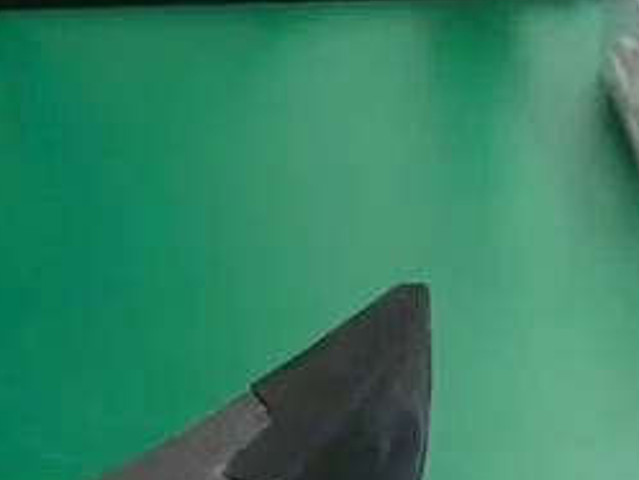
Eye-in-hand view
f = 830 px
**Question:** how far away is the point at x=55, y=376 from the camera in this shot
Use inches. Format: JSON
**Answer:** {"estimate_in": 18}

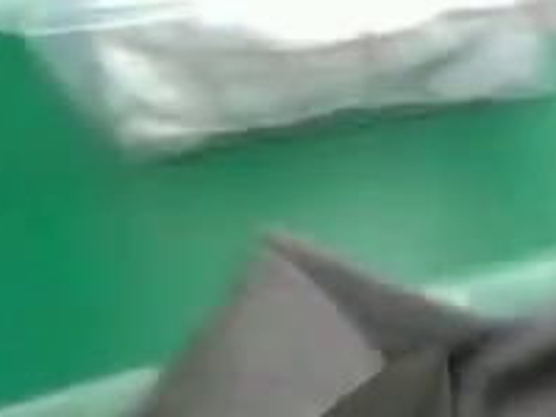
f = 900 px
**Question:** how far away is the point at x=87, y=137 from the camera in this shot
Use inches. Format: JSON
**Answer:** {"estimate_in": 17}

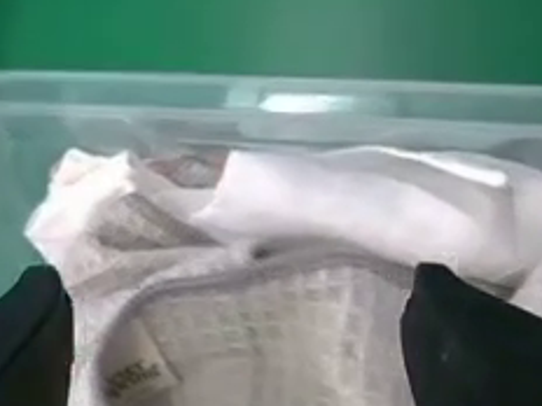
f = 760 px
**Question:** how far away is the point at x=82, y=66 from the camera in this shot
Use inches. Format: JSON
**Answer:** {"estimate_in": 15}

